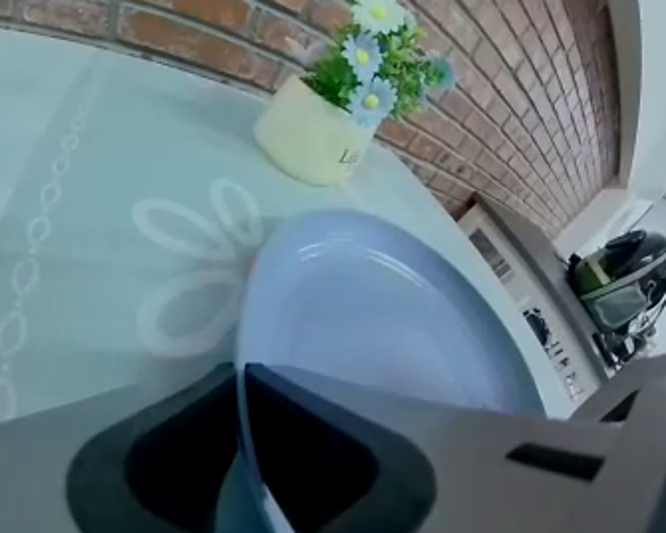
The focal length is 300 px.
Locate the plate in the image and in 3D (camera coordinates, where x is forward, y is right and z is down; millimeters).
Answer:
(392, 323), at (206, 39, 37)

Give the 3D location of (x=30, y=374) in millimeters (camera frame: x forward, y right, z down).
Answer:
(68, -98, 43)

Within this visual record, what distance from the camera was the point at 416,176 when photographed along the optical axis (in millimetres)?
761

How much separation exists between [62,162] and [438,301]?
0.935ft

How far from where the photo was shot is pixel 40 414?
65 mm

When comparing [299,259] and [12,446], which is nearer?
[12,446]

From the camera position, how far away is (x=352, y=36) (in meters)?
0.176

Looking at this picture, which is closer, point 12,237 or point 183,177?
point 12,237

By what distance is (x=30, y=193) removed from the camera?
0.097 meters

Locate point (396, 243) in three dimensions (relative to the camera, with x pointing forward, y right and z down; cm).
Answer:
(23.6, 4.8, -1.7)

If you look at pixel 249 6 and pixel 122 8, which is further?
pixel 249 6

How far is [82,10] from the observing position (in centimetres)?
18.6

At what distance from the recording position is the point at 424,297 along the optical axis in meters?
0.243

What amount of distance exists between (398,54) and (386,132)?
40.8cm

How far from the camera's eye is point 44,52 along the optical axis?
0.161 meters

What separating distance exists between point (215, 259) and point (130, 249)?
47mm

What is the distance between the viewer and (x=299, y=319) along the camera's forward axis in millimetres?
162

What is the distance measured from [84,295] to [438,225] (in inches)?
17.01
